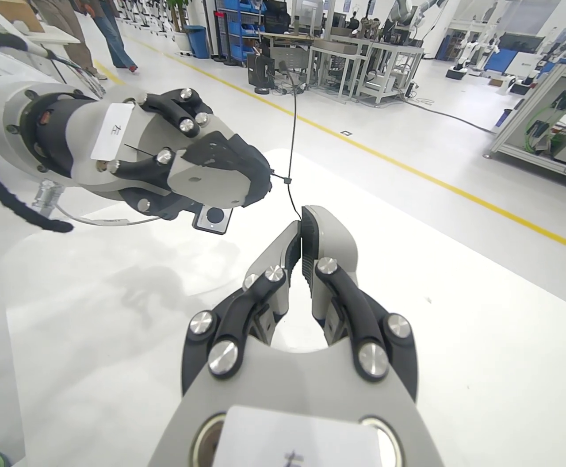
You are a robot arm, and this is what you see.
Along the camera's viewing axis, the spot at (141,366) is 219 millimeters out.
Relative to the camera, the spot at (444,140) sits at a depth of 2617 millimeters.
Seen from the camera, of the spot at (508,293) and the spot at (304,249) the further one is the spot at (508,293).
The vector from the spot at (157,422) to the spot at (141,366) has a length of 58 millimeters.
